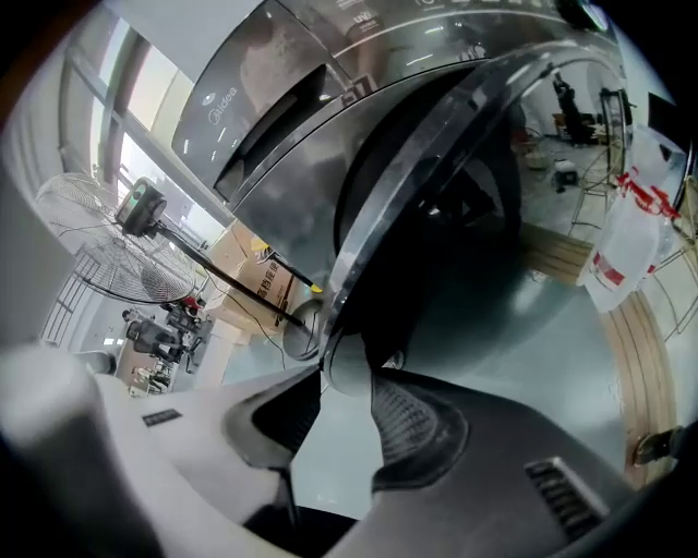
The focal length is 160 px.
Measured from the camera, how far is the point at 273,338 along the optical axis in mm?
1160

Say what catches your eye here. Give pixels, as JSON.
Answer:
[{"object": "door", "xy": [436, 196]}]

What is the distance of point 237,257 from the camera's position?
1.041 m

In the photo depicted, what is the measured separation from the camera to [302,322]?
1.032 metres

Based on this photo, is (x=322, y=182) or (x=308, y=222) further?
(x=308, y=222)

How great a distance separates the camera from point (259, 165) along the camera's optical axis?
131mm

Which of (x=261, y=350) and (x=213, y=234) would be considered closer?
(x=261, y=350)

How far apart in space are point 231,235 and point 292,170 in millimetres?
1107

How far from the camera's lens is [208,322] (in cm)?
229.2

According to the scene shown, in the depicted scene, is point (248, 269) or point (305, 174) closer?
point (305, 174)

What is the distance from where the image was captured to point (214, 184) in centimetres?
14.7

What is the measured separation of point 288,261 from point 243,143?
175 millimetres

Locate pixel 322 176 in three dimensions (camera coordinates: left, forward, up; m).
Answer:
(0.026, 0.139, 0.101)

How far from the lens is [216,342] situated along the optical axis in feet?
5.677

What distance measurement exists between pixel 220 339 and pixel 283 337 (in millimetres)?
1355

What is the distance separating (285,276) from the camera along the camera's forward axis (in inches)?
51.07

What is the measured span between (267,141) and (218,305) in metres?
1.099

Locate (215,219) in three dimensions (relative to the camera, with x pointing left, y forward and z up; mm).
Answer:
(1367, 1346, 644)
